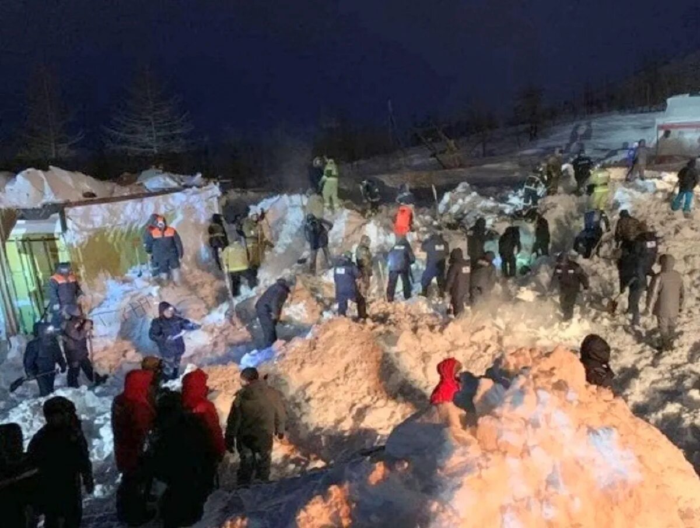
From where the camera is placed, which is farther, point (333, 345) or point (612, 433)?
point (333, 345)

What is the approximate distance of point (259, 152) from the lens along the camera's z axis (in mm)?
51312

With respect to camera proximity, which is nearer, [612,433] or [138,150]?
[612,433]

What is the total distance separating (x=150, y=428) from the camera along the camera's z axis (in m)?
6.46

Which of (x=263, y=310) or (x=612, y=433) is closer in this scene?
(x=612, y=433)

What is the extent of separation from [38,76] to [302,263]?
32752 millimetres

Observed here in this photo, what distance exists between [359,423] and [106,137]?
41.0m

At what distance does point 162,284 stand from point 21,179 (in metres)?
3.73

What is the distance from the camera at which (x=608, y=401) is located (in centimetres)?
594

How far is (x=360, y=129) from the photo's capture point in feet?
180

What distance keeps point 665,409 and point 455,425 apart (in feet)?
17.6

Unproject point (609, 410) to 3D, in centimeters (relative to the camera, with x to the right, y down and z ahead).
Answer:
(216, 122, 579)

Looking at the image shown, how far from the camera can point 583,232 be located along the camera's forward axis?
13.3m

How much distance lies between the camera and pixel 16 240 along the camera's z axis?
46.8ft

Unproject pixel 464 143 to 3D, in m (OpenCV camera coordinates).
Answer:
(7.82, -8.30, 47.75)

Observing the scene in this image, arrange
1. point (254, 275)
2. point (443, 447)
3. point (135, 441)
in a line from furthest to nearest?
point (254, 275) > point (135, 441) > point (443, 447)

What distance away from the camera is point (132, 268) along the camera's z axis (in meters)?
15.8

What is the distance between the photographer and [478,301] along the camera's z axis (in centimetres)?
1188

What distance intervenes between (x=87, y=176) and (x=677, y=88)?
62502mm

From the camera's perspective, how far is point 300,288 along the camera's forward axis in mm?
13844

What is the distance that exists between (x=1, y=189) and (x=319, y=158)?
24.9ft

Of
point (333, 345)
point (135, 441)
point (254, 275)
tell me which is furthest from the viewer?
point (254, 275)

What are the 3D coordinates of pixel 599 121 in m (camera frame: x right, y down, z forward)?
(15.35, -8.76, 42.75)
